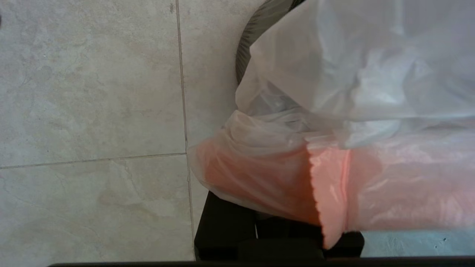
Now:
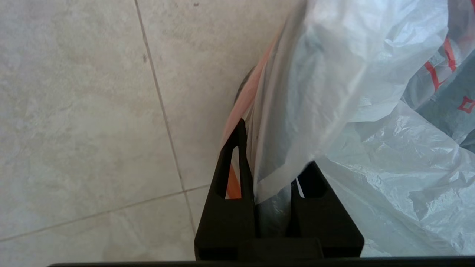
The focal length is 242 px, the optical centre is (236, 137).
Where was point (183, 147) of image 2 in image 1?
[194, 111]
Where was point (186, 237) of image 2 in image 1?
[181, 196]
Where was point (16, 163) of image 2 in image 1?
[19, 93]
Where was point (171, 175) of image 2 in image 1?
[177, 135]
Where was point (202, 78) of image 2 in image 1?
[227, 43]
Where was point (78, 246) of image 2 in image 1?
[74, 187]
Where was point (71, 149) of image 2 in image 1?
[80, 90]
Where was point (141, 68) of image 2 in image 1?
[165, 18]
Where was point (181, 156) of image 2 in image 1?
[191, 119]
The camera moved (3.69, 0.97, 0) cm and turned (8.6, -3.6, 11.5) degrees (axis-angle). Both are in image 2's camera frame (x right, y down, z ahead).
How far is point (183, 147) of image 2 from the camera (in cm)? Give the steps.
Same point in image 1: (194, 111)
Lens distortion: small
Without the rotation = (194, 111) rotated by (-8.6, 3.6, -11.5) degrees = (209, 155)
Disparity in x = 209 − 183 = 26 px
Pixels from centre = 209 − 236 = -27 px
Depth = (focal length × move right − pixels from centre × move ahead) / disparity = (242 × 3.69 − (-27) × 0) / 26 = (892.98 − 0) / 26 = 892.98 / 26 = 34.3 cm
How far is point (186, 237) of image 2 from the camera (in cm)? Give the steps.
Same point in image 1: (181, 196)
Lens distortion: small
Without the rotation = (181, 196) rotated by (-8.6, 3.6, -11.5) degrees = (211, 244)
Disparity in x = 211 − 186 = 25 px
Pixels from centre = 211 − 236 = -25 px
Depth = (focal length × move right − pixels from centre × move ahead) / disparity = (242 × 3.69 − (-25) × 0) / 25 = (892.98 − 0) / 25 = 892.98 / 25 = 35.7 cm
